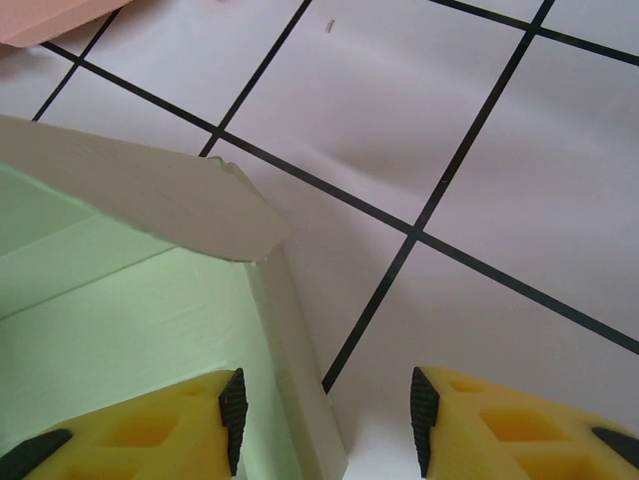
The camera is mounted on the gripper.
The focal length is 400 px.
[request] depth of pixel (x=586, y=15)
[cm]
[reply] About 15.8 cm.
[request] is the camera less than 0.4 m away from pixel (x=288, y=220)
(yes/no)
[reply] Yes.
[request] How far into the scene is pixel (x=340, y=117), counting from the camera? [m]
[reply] About 0.169 m.
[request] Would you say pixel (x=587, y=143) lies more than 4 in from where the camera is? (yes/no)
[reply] Yes.
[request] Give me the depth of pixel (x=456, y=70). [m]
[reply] About 0.164 m.
